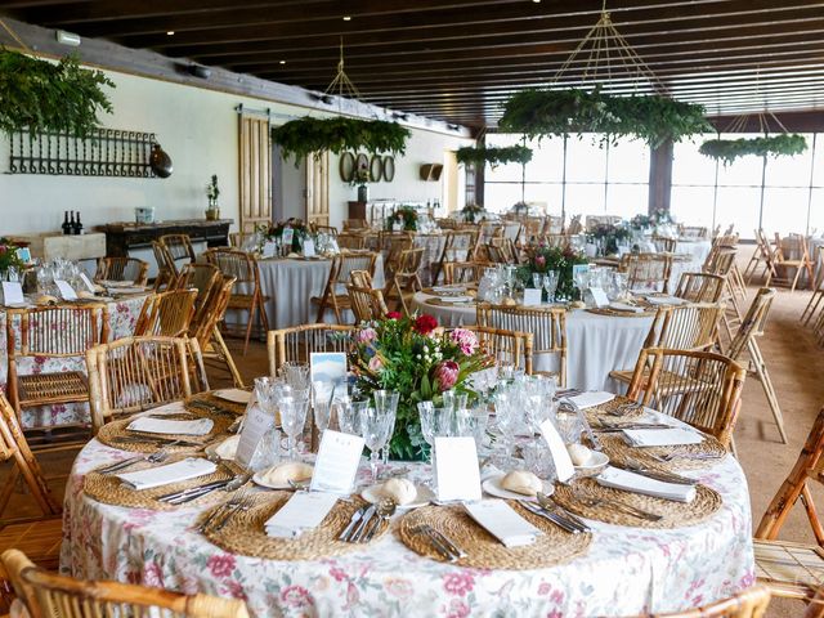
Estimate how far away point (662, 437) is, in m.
2.436
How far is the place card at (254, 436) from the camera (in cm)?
214.3
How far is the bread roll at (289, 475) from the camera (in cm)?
206.8
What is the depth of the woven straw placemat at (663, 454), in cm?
231.8
